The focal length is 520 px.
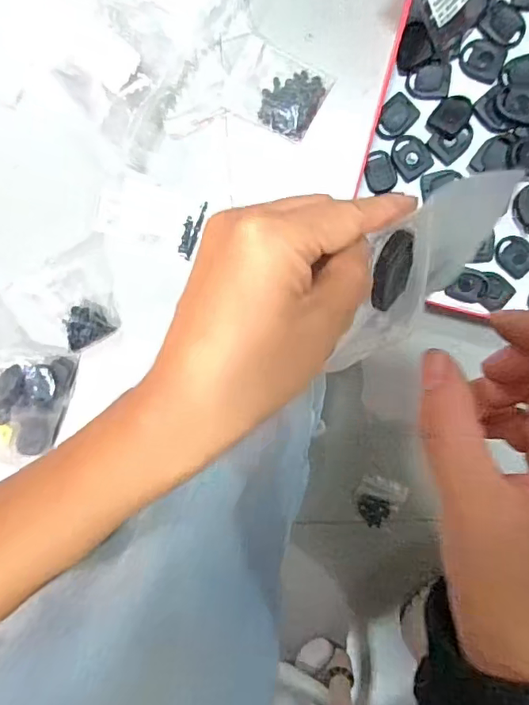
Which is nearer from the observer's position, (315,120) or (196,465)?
(196,465)

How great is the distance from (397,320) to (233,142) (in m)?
0.316

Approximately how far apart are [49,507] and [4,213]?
1.401ft

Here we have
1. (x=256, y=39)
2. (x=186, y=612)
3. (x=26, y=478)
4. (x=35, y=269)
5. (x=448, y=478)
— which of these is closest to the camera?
(x=448, y=478)

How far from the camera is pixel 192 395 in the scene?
0.580 ft

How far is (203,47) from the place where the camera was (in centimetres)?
48.4

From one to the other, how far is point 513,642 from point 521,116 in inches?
17.46

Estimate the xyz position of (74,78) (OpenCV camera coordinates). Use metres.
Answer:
(-0.181, -0.262, 0.493)

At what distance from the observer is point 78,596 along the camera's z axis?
177 mm

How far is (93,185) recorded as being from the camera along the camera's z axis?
511 millimetres

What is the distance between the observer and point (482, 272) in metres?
0.486

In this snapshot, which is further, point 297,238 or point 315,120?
point 315,120

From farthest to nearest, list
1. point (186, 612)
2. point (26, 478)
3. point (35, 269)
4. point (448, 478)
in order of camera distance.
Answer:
point (35, 269)
point (26, 478)
point (186, 612)
point (448, 478)

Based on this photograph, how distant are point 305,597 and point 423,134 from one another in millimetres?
509

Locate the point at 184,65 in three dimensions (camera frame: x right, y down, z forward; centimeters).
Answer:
(-7.7, -27.5, 49.1)

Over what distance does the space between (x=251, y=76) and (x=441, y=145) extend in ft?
0.624

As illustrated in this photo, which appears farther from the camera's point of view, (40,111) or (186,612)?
(40,111)

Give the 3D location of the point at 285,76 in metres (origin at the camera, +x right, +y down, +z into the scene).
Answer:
(0.020, -0.262, 0.486)

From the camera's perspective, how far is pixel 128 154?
0.501 m

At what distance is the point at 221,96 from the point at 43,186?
0.652ft

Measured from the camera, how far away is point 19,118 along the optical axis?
514 millimetres

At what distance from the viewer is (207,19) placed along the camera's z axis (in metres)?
0.476

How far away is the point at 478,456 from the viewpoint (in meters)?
0.157
